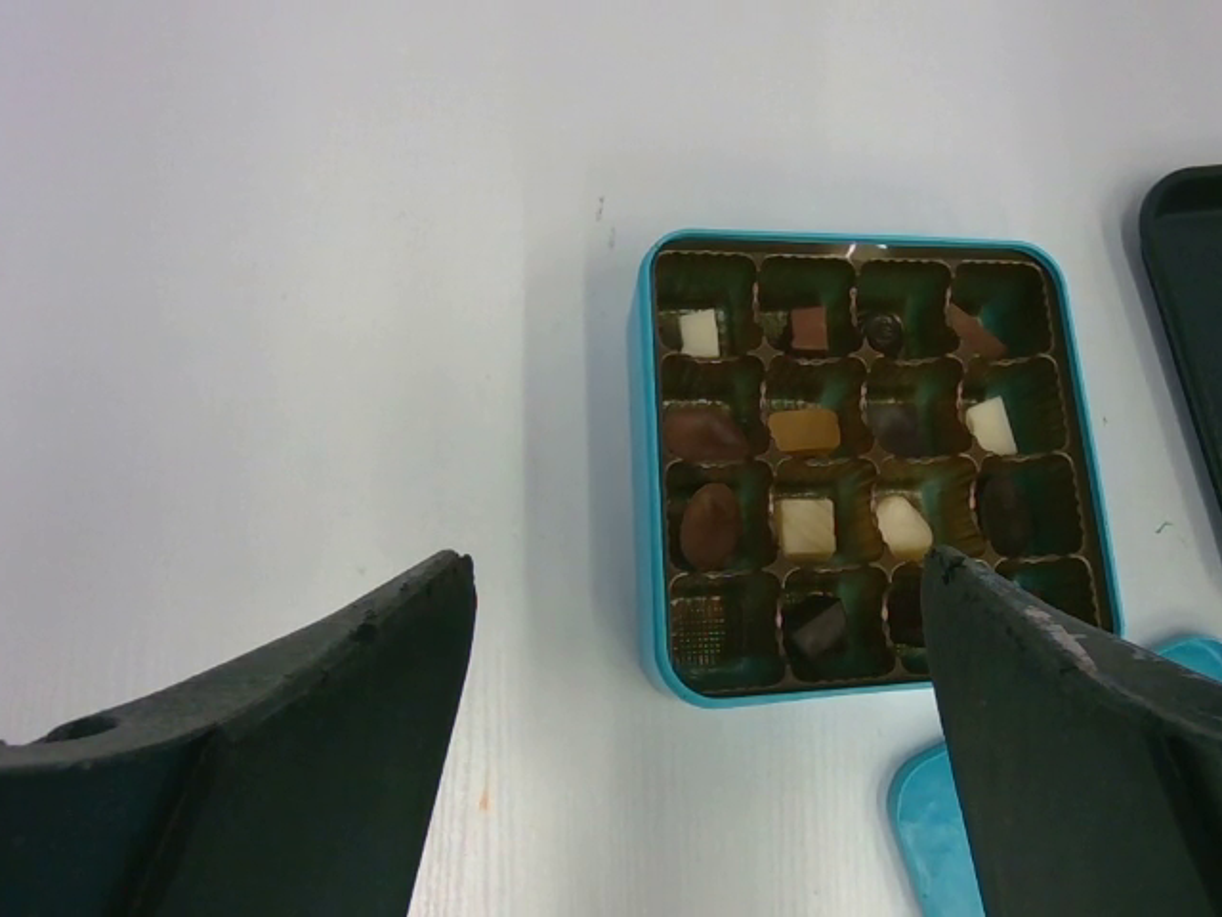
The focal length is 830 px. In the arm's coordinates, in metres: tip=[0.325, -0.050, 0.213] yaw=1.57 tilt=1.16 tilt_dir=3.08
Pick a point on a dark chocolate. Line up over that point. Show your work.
Dark chocolate: at (713, 516)
Spot straight below the gripper: (628, 637)
Gap right in the image ≈ 0.031 m
Gap up in the image ≈ 0.046 m
Image right, in the arm's axes = (cos(yaw), sin(yaw)) = (cos(1.57), sin(1.57)) = (0.001, 1.000)
Image up, in the arm's axes = (-sin(yaw), cos(yaw)) = (-1.000, 0.001)
Move = gap right × image right + gap up × image up = 0.031 × (0.001, 1.000) + 0.046 × (-1.000, 0.001) = (-0.046, 0.031) m
Target = tip + move = (0.325, -0.050) + (-0.046, 0.031) = (0.279, -0.019) m
Distance to move = √((-0.046)² + 0.031²) = 0.055 m
Already lined up (within 0.02 m)? 0.055 ≥ 0.02, so no
